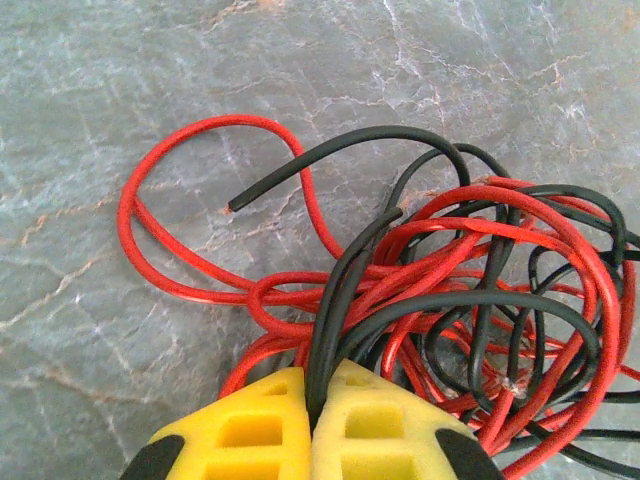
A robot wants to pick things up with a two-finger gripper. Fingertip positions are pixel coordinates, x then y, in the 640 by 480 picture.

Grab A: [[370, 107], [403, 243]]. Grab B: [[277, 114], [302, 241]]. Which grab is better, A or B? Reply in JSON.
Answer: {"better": "B", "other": "blocked"}

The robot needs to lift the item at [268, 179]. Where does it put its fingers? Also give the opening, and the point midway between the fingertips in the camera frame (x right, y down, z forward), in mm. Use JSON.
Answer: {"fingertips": [[312, 124], [335, 208]], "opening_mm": 30, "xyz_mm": [3, -25, 131]}

